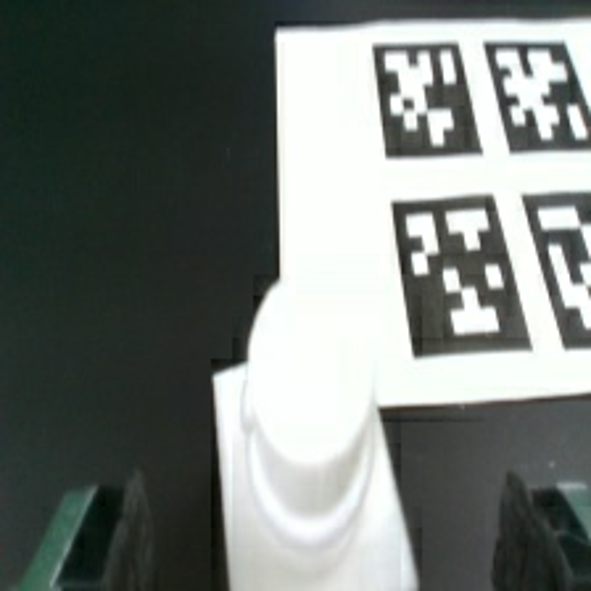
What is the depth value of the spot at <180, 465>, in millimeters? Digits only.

151

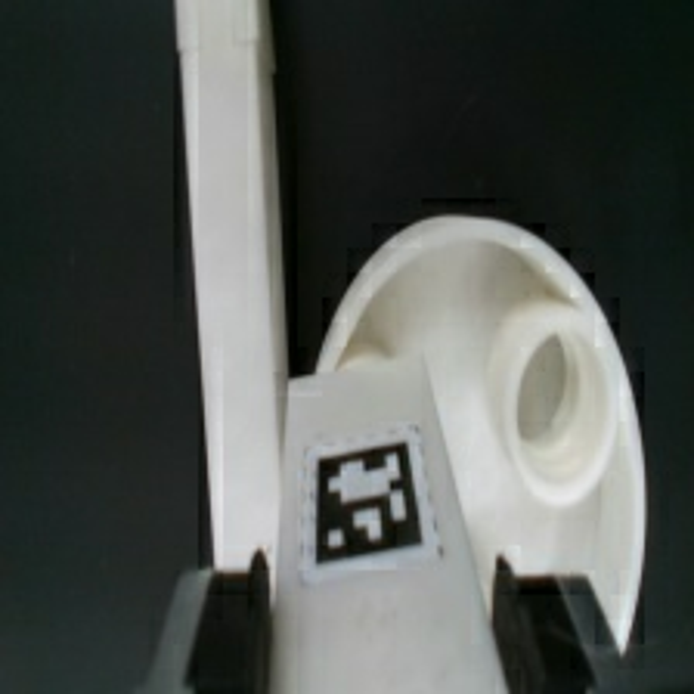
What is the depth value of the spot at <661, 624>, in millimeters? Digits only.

172

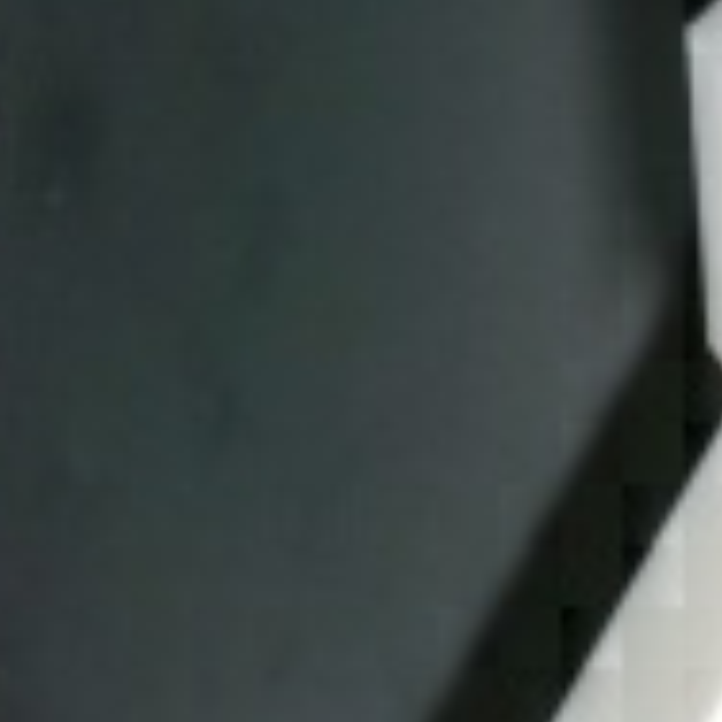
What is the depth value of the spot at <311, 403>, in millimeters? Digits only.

219

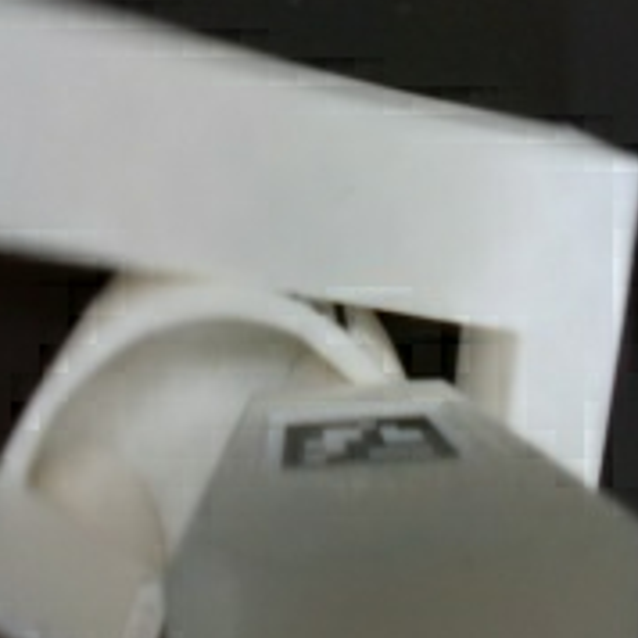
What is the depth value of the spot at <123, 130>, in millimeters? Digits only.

93

